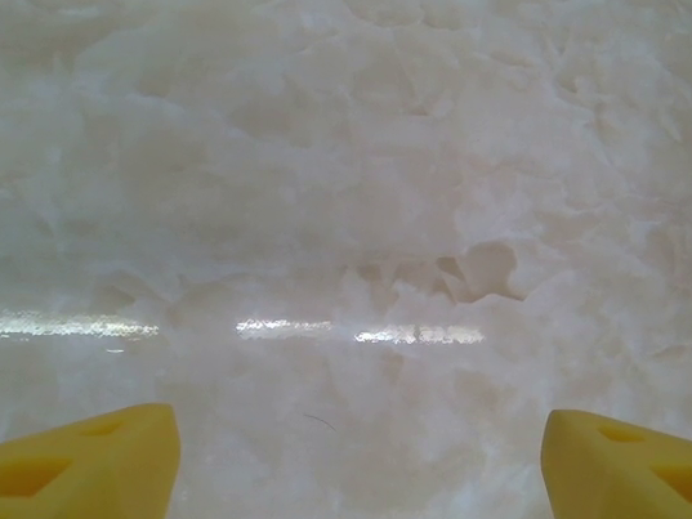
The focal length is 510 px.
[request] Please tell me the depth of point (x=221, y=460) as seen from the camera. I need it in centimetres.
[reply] 18.8 centimetres
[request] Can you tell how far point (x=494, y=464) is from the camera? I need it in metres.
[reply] 0.219 metres
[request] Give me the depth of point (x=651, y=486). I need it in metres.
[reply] 0.063 metres
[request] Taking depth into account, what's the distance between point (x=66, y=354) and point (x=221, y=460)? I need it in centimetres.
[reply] 6.6 centimetres
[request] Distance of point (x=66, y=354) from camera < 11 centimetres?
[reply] No
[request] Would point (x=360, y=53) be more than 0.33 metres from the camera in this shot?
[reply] No
